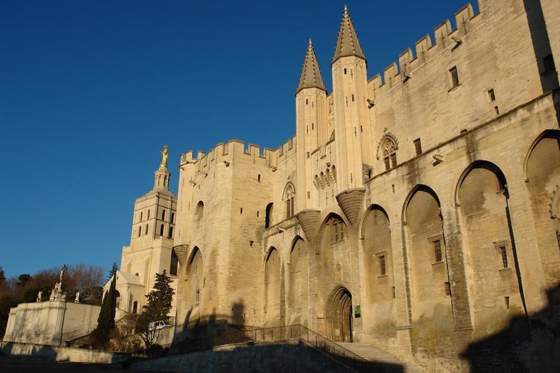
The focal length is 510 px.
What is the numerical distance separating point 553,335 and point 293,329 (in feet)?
37.5

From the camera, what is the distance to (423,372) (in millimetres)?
19234

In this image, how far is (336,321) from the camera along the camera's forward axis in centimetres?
2544

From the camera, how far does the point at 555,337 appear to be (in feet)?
49.2

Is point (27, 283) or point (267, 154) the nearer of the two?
point (267, 154)

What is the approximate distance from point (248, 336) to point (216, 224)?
8.30 metres

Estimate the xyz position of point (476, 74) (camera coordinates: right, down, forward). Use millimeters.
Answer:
(8268, -4693, 21250)

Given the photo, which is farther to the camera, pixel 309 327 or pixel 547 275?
pixel 309 327

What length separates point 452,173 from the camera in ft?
65.1

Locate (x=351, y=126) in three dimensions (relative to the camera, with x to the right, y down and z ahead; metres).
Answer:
(3.66, -3.06, 25.94)

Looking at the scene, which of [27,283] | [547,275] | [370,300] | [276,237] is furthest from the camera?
[27,283]

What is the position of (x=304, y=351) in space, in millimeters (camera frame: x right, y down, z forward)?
(987, 6552, 20031)

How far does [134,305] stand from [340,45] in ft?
130

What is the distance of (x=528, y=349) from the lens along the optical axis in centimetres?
1572

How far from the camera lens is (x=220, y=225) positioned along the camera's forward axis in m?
31.8

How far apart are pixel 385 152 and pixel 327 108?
6384 millimetres

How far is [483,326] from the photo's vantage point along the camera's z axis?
17.5 metres

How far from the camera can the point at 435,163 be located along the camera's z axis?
20734 millimetres

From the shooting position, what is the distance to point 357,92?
2659 cm

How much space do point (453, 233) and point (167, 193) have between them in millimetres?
57005

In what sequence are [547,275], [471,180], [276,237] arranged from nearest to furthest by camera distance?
[547,275] < [471,180] < [276,237]

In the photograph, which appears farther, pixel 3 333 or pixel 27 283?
pixel 27 283

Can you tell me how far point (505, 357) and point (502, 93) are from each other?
9975 millimetres
